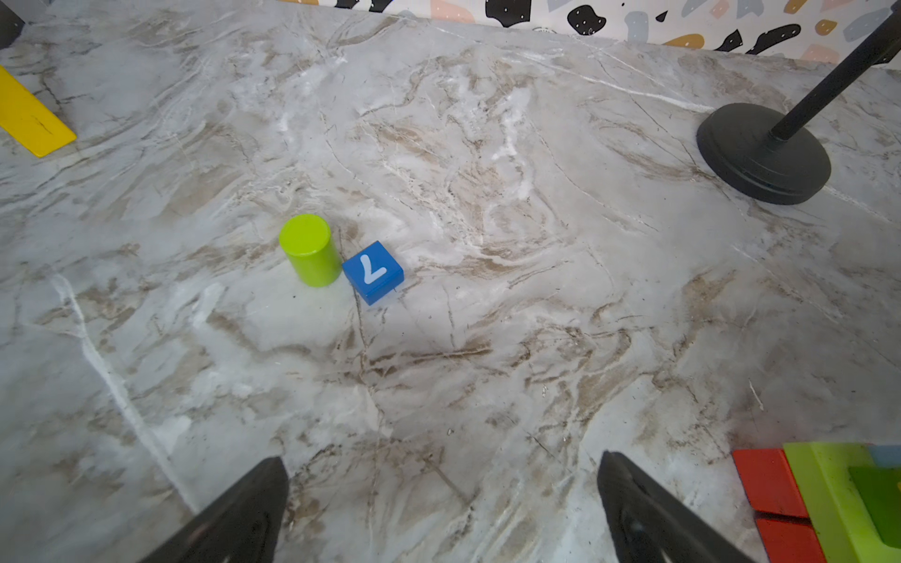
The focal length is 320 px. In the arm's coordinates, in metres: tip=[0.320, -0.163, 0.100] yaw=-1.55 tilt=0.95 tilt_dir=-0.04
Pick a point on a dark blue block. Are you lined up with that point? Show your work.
Dark blue block: at (373, 270)
Going straight down, the gripper lands at: (427, 478)
Gap right in the image ≈ -0.039 m
Gap up in the image ≈ 0.114 m
Image right, in the arm's axes = (cos(yaw), sin(yaw)) = (cos(-1.55), sin(-1.55)) = (0.021, -1.000)
Image up, in the arm's axes = (-sin(yaw), cos(yaw)) = (1.000, 0.021)
Move = gap right · image right + gap up · image up = -0.039 · (0.021, -1.000) + 0.114 · (1.000, 0.021) = (0.113, 0.041) m
Goal = tip + move = (0.320, -0.163) + (0.113, 0.041) = (0.433, -0.122) m
Length of the move = √(0.113² + 0.041²) = 0.120 m
Lined up (within 0.02 m)? 0.120 ≥ 0.02, so no
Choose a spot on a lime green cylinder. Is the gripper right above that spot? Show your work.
Lime green cylinder: at (305, 237)
Going straight down, the gripper lands at: (427, 478)
Gap right in the image ≈ -0.078 m
Gap up in the image ≈ 0.120 m
Image right, in the arm's axes = (cos(yaw), sin(yaw)) = (cos(-1.55), sin(-1.55)) = (0.021, -1.000)
Image up, in the arm's axes = (-sin(yaw), cos(yaw)) = (1.000, 0.021)
Move = gap right · image right + gap up · image up = -0.078 · (0.021, -1.000) + 0.120 · (1.000, 0.021) = (0.118, 0.081) m
Goal = tip + move = (0.320, -0.163) + (0.118, 0.081) = (0.438, -0.082) m
Length of the move = √(0.118² + 0.081²) = 0.143 m
Lined up (within 0.02 m)? 0.143 ≥ 0.02, so no
